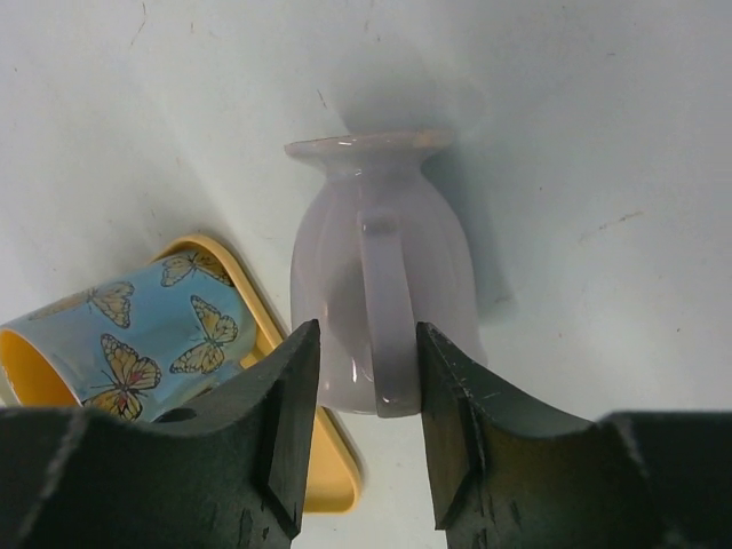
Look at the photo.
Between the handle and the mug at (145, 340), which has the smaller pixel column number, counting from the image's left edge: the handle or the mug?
the mug
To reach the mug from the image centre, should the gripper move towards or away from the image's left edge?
towards
